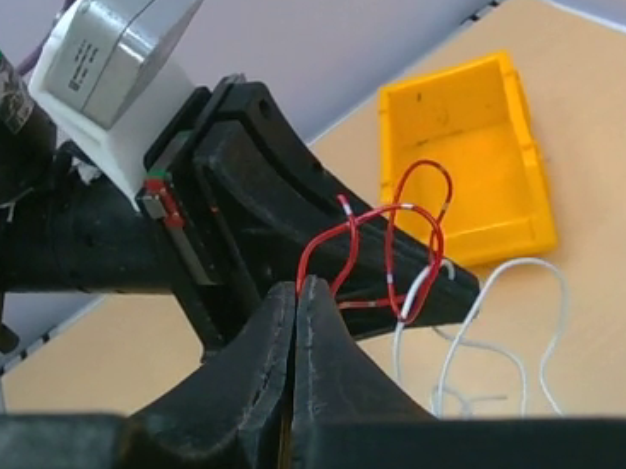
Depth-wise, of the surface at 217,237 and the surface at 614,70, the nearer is the surface at 217,237.
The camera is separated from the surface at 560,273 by 497 millimetres.
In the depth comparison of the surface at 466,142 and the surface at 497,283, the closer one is the surface at 497,283.
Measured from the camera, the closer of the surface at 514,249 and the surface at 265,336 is the surface at 265,336.
